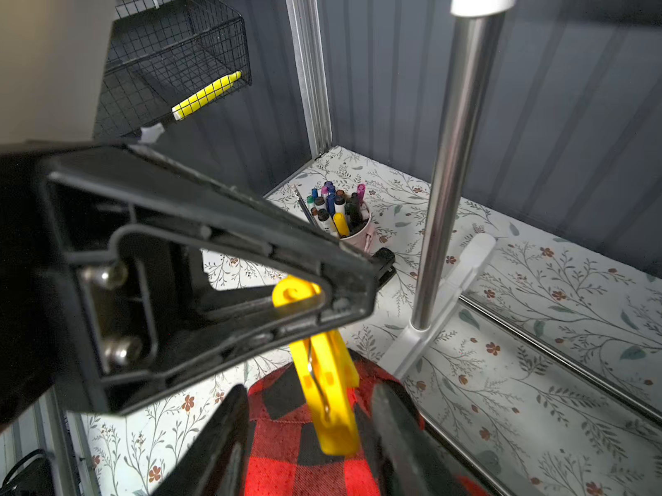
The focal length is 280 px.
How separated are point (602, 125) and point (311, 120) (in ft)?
1.755

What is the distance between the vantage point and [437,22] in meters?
0.423

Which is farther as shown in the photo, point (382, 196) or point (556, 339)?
point (382, 196)

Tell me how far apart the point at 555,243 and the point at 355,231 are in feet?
1.099

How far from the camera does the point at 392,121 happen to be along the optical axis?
1.905 ft

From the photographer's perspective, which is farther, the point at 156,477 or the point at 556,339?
the point at 556,339

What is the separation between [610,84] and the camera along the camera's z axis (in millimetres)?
344

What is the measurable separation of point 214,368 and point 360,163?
65.1 centimetres

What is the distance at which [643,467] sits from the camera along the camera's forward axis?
0.302m

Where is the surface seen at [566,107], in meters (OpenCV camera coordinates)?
(0.307, -0.172, 0.383)

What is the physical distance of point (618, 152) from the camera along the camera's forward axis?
1.232ft

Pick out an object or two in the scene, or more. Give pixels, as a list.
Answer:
- yellow clothespin (332, 404)

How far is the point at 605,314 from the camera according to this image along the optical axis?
39.8cm

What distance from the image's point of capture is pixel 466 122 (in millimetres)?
167

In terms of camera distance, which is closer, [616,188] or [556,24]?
[556,24]

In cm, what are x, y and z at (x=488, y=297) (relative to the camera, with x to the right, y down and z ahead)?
(23.1, 6.8, 43.0)

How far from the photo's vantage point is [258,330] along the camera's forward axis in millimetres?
83

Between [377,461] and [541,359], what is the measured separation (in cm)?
38.6
